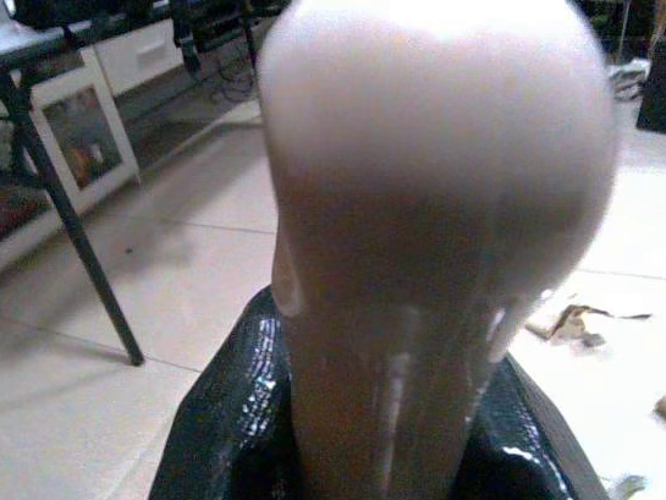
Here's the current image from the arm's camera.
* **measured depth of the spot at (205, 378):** 6.7 cm.
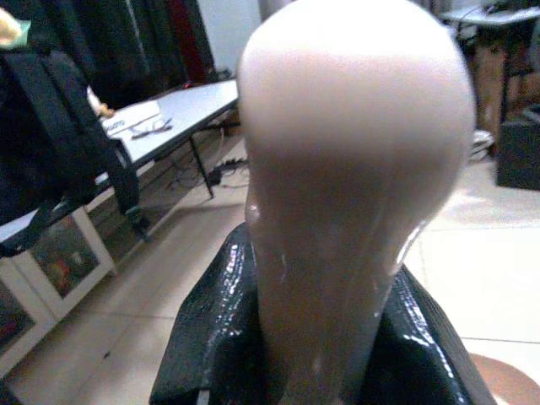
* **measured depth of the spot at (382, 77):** 5.7 cm.
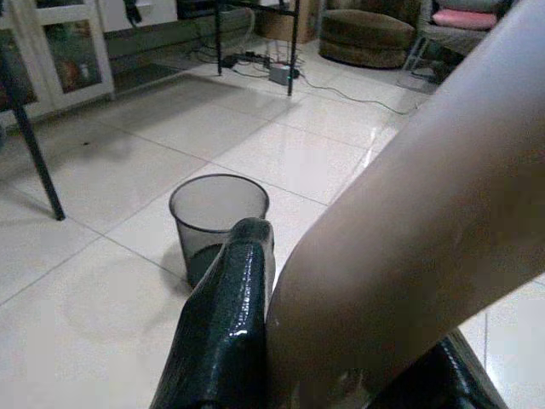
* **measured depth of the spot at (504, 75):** 6.3 cm.
